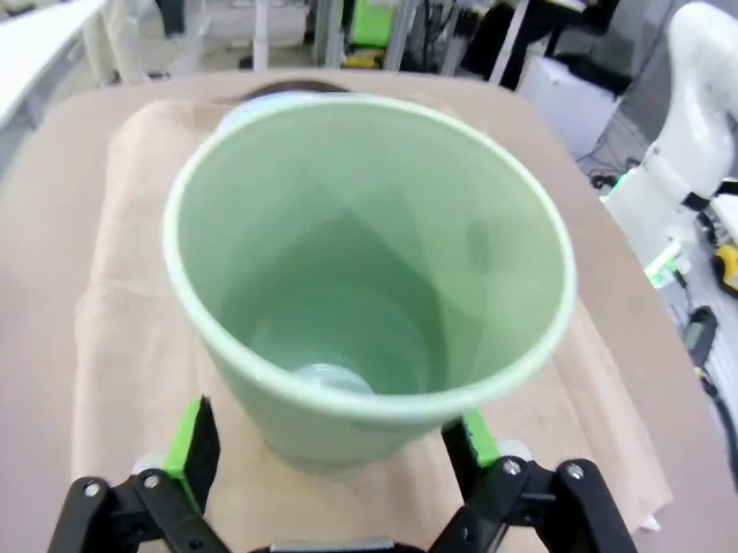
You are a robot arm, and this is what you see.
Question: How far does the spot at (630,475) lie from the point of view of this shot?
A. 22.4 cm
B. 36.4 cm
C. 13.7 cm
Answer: A. 22.4 cm

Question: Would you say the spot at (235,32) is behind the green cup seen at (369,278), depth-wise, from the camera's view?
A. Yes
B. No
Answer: A. Yes

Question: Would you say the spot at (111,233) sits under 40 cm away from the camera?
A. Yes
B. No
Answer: A. Yes

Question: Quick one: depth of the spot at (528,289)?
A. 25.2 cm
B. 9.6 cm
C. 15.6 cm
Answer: B. 9.6 cm

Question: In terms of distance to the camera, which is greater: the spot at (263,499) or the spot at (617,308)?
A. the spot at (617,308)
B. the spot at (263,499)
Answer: A. the spot at (617,308)

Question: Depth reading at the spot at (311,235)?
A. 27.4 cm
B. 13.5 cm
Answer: B. 13.5 cm

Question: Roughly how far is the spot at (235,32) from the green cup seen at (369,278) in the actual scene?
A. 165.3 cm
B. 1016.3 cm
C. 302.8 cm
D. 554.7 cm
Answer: C. 302.8 cm

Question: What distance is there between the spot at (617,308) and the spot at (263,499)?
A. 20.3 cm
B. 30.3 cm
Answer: B. 30.3 cm

